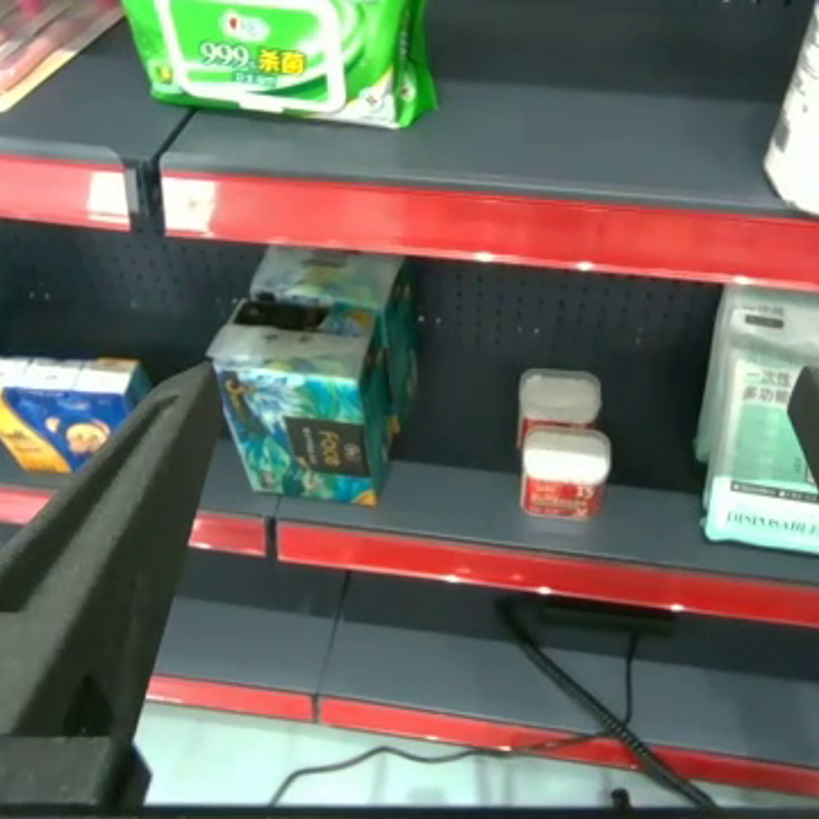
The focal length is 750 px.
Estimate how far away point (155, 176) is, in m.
0.455
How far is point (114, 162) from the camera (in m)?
0.449
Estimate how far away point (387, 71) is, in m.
0.451
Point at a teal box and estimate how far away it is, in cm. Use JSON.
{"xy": [296, 356], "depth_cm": 62.1}
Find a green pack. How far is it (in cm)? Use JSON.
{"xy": [301, 58], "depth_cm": 44.5}
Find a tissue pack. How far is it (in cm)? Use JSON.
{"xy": [53, 406], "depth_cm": 67.6}
